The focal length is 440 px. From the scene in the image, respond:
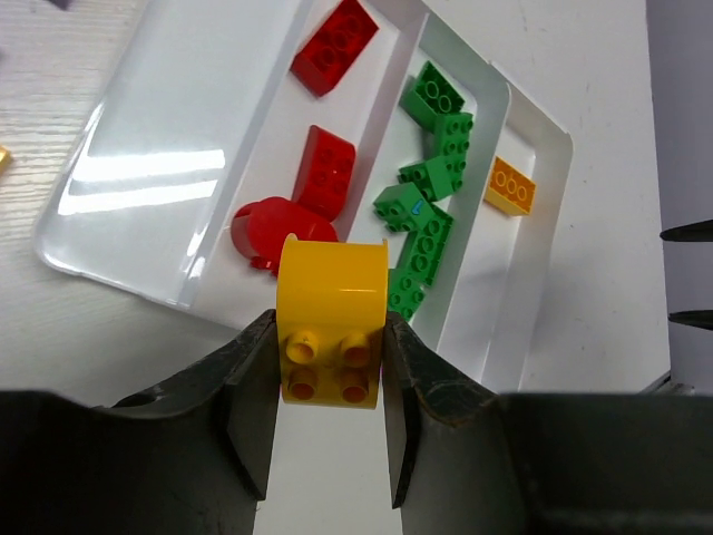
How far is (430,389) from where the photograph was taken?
0.266ft

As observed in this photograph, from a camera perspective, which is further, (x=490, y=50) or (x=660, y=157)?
(x=660, y=157)

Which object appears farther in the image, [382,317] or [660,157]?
[660,157]

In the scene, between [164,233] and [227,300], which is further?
[227,300]

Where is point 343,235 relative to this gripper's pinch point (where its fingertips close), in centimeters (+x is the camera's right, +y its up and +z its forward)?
(0.2, 4.1, 14.8)

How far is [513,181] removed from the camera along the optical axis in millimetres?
399

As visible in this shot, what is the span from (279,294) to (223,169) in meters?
0.177

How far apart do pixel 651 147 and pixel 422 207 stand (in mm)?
472

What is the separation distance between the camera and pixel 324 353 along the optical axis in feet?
0.430

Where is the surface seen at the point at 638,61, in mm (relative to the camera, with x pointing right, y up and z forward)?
(386, 278, 574)

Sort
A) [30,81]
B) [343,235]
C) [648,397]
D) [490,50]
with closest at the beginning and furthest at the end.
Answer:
1. [648,397]
2. [30,81]
3. [343,235]
4. [490,50]

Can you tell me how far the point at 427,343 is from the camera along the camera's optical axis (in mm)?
342

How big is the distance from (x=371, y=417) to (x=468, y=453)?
0.316m

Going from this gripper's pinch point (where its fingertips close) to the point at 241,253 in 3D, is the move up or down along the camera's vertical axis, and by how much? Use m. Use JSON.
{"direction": "up", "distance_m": 0.028}

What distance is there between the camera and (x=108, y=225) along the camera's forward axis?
24.3 centimetres

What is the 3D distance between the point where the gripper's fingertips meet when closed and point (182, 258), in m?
0.151

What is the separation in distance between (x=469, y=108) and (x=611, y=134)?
263mm

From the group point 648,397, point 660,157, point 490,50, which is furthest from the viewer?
point 660,157

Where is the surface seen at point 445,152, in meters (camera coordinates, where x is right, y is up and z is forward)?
(0.076, 0.094, 0.344)

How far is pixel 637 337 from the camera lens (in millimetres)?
592

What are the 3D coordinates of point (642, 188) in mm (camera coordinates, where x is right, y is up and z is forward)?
(399, 112, 586)

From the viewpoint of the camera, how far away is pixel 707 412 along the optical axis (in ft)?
0.107

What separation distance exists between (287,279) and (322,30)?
229mm

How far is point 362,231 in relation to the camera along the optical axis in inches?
13.15

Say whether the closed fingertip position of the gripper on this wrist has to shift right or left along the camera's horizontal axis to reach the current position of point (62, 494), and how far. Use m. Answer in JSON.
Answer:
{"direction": "left", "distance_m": 0.021}

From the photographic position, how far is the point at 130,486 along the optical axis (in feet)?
0.170

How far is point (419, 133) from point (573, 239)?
254 mm
